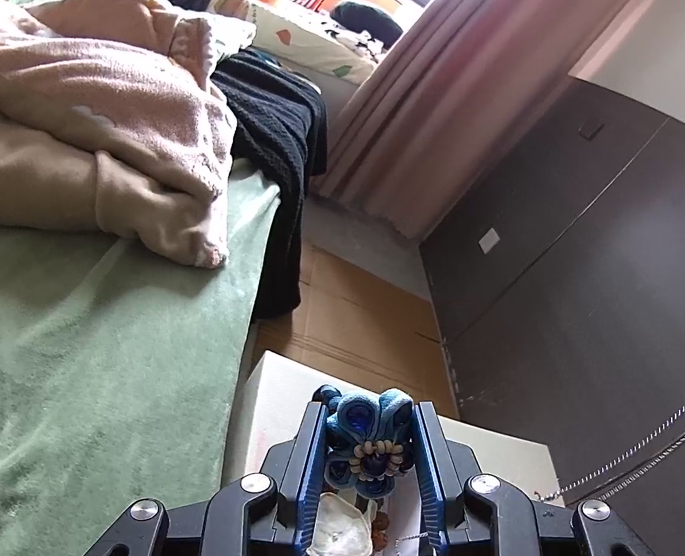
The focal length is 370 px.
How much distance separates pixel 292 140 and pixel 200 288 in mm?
396

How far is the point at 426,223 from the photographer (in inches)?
65.17

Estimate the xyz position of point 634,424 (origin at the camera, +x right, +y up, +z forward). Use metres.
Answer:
(0.614, -0.294, 0.561)

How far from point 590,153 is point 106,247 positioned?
4.330 feet

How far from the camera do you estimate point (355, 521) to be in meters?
0.214

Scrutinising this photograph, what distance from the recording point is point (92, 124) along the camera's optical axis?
0.272 m

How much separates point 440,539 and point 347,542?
7.02 inches

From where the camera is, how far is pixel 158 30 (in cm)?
39.5

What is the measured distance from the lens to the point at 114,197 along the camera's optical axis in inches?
10.67

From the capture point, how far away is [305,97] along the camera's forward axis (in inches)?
36.77

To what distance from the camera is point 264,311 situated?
888 millimetres

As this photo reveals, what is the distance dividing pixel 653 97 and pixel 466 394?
1.210 m

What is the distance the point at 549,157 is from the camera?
1.187 meters

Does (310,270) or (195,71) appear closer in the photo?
(195,71)

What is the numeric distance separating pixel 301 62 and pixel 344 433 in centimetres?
153.8

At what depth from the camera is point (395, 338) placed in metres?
1.193

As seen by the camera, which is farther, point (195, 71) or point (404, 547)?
point (195, 71)

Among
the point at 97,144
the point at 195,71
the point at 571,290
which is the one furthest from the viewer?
the point at 571,290

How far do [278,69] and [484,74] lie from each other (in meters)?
0.784

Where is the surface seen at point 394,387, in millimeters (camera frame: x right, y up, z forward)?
(145, -309, 1016)

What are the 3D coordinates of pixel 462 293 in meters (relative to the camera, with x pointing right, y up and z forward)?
(0.448, -0.053, 1.345)

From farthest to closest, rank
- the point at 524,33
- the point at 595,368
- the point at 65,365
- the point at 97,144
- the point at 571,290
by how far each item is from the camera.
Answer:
the point at 524,33 > the point at 571,290 > the point at 595,368 > the point at 97,144 > the point at 65,365

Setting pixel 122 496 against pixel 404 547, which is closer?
pixel 122 496
